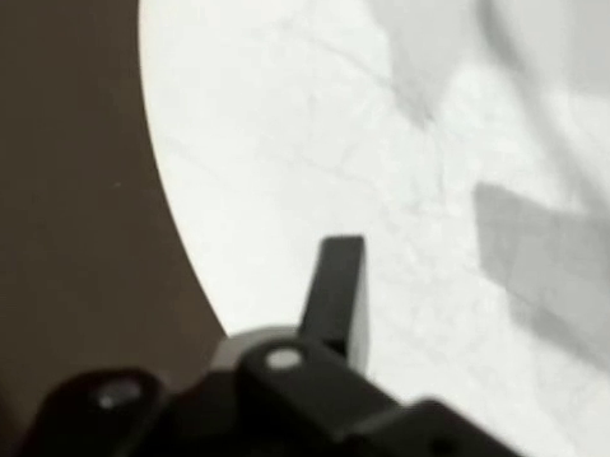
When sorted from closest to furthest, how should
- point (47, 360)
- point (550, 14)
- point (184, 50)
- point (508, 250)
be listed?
point (550, 14)
point (508, 250)
point (184, 50)
point (47, 360)

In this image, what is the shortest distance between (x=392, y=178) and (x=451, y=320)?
38 mm

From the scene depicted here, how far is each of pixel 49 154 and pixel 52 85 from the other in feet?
0.112

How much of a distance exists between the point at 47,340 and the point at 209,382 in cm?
34.7

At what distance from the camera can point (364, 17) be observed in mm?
198

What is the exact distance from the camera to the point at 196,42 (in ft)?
0.792

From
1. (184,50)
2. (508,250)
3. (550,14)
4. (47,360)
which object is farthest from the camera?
(47,360)

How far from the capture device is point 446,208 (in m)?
0.209

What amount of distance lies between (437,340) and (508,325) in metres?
0.024

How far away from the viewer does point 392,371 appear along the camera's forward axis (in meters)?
0.249

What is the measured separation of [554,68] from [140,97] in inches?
6.66

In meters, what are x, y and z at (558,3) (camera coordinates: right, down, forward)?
(0.045, -0.041, 0.162)

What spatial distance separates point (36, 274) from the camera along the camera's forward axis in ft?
1.400

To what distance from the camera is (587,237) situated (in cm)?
18.4

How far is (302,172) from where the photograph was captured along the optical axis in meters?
0.239

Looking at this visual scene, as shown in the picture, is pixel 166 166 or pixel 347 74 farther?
pixel 166 166

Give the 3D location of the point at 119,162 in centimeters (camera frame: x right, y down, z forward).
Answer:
(-6.3, -2.3, 33.6)

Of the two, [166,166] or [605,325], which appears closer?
[605,325]

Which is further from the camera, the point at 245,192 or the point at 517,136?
the point at 245,192

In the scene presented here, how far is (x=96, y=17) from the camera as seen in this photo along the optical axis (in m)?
0.304

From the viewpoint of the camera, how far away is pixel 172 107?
0.263 m

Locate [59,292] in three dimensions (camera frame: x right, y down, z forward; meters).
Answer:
(-0.102, 0.026, 0.420)

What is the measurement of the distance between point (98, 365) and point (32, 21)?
162 millimetres
